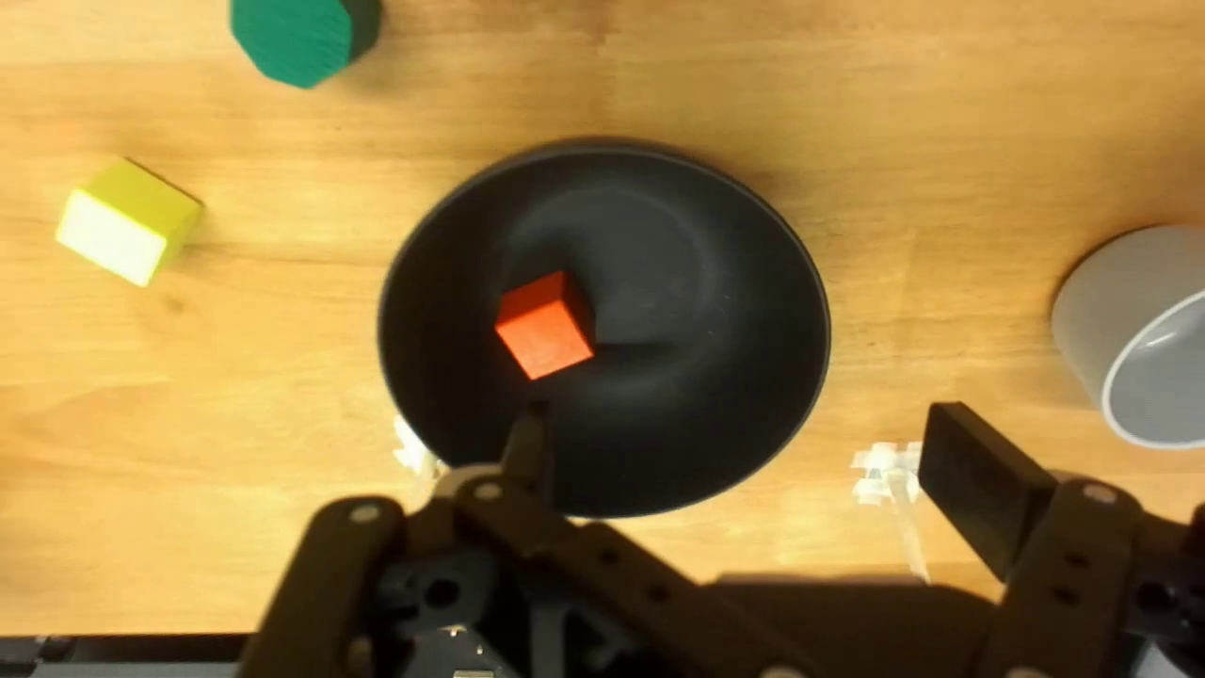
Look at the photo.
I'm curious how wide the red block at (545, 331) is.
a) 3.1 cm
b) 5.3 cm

a) 3.1 cm

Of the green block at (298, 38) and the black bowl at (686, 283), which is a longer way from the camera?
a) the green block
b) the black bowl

b) the black bowl

